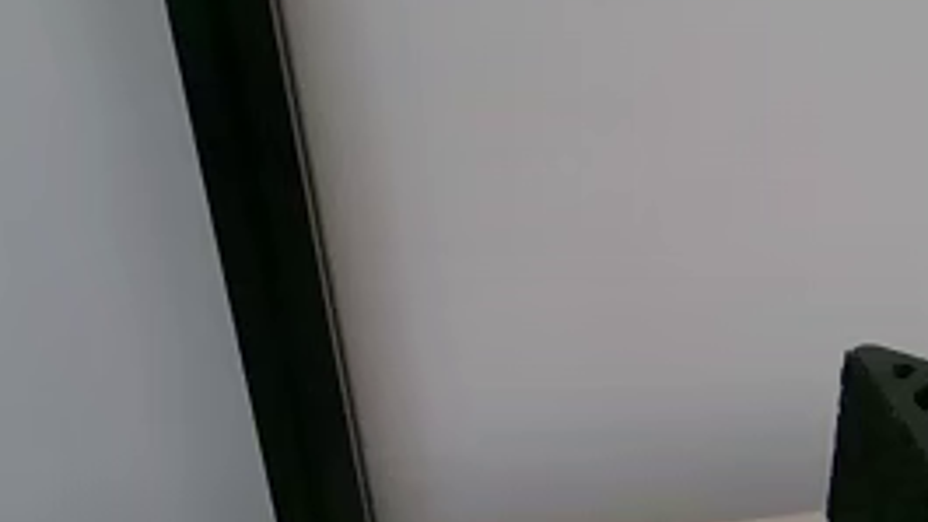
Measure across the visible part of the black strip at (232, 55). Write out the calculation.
Real size ≈ 4.1 cm
Opposite edges: (179, 67), (282, 45)
Size in the image = √((282 - 179)² + (67 - 45)²) = 105 px
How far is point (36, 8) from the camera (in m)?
0.565
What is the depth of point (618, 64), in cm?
57.9
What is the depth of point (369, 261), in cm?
61.0
